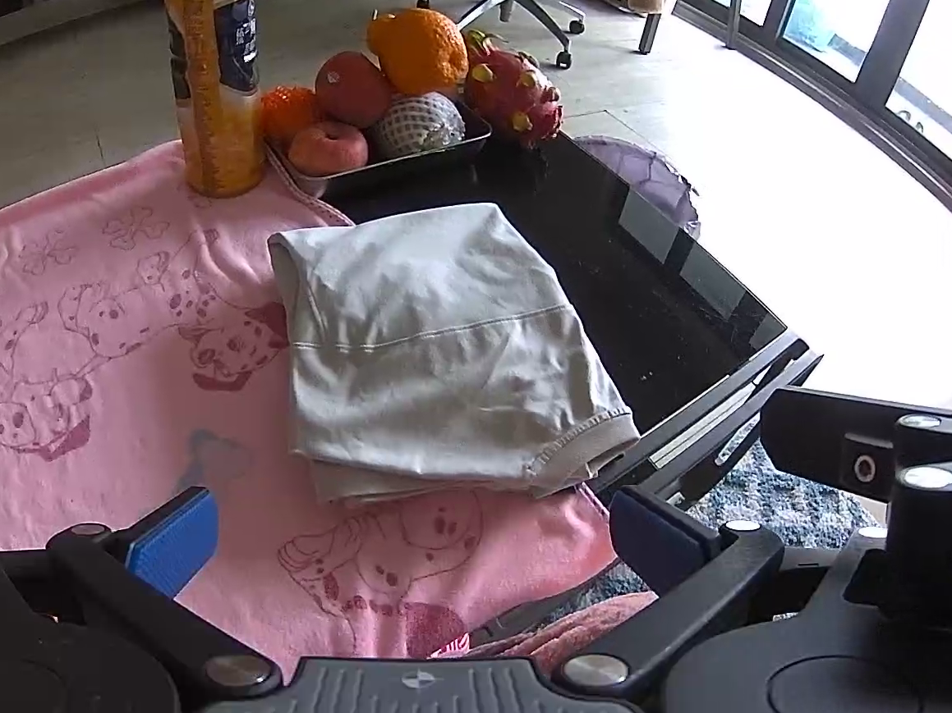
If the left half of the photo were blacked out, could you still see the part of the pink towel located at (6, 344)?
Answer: no
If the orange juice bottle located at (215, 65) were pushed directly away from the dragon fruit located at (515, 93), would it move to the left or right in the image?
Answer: left
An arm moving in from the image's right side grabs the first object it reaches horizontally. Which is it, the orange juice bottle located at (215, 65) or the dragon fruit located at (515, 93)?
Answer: the dragon fruit
